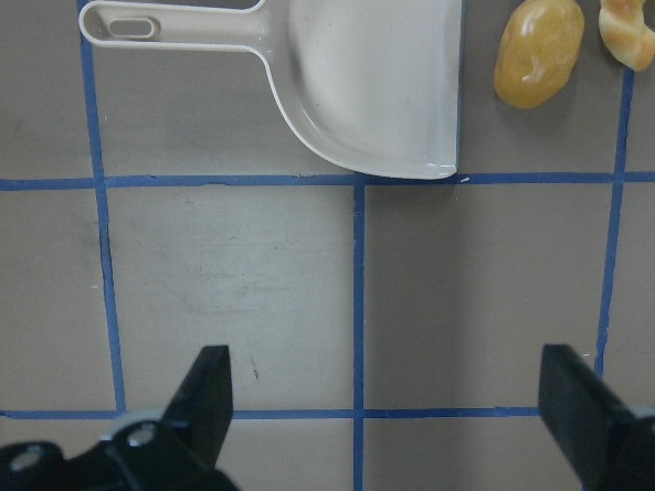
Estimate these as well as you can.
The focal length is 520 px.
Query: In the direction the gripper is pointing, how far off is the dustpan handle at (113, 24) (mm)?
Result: 252 millimeters.
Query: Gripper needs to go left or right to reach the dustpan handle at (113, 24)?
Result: Left.
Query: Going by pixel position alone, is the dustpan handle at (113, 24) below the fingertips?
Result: No.
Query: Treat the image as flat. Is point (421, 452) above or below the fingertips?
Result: Below.
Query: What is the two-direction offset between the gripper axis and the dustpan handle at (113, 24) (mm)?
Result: Left 192 millimeters, up 137 millimeters.
